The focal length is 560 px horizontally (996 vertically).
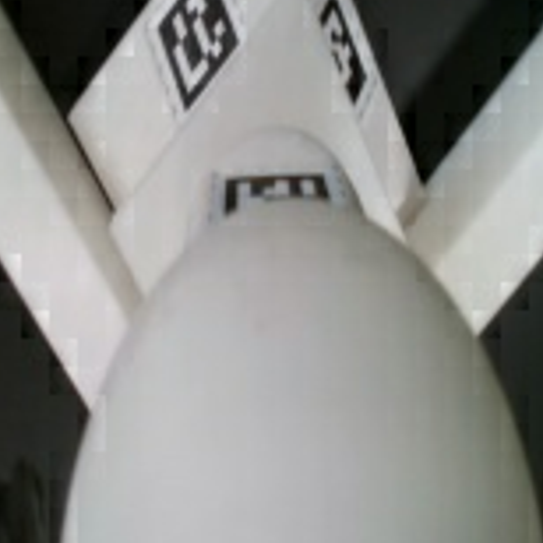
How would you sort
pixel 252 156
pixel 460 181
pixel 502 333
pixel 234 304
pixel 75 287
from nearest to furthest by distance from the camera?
1. pixel 234 304
2. pixel 252 156
3. pixel 75 287
4. pixel 460 181
5. pixel 502 333

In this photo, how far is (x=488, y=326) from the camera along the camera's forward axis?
21.8cm

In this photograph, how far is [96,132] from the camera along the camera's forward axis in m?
0.175

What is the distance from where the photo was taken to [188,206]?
0.425ft

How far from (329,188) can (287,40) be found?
0.094ft

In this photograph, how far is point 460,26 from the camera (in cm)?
19.2

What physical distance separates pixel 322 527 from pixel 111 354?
121mm

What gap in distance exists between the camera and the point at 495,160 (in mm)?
180

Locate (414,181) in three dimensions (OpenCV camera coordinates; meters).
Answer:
(0.049, -0.017, 0.191)

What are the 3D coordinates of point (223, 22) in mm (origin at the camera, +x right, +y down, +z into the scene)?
(-14, -42, 164)

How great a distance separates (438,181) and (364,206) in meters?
0.070

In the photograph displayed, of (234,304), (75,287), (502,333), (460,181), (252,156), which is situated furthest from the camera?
(502,333)

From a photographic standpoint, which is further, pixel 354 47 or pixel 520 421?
pixel 520 421

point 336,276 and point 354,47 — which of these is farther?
point 354,47

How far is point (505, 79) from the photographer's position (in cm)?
19.7

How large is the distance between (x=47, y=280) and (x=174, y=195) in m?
0.049

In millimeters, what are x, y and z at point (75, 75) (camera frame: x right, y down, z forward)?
(-64, -36, 180)

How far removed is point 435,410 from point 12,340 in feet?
0.571

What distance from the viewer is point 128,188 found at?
177mm

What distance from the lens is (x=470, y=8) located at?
191 mm

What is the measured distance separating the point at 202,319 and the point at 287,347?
0.41 inches

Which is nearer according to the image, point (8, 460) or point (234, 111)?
point (234, 111)

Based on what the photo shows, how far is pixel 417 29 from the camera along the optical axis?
19.0 cm
